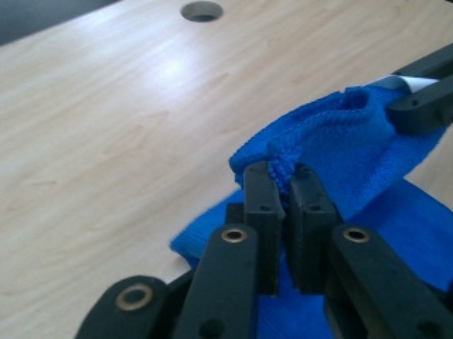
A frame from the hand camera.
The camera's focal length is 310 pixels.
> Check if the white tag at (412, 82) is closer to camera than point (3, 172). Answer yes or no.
yes
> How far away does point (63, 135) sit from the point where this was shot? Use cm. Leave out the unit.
24.7
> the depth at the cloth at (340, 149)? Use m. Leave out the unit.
0.114
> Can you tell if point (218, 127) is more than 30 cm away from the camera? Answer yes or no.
no
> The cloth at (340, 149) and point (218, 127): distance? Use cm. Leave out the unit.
14.7
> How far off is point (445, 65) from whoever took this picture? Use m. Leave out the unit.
0.133
